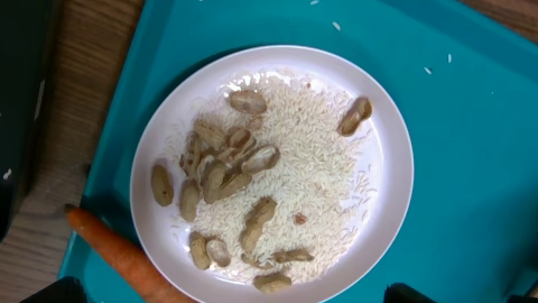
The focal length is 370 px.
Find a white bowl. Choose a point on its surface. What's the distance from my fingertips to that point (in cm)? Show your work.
Where the fingertips would meet: at (231, 297), depth ≈ 9.5 cm
White bowl: at (230, 296), depth ≈ 26.3 cm
Forward = object depth − fingertip depth = 26.3 − 9.5 = 16.8 cm
Right of the fingertips ≈ -0.3 cm
Down from the fingertips ≈ 5.9 cm
Distance = √(forward² + right² + down²) = √(16.8² + (-0.3)² + 5.9²) = 17.8 cm
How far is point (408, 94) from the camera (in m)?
0.246
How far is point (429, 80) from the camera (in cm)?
24.5
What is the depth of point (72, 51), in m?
0.215
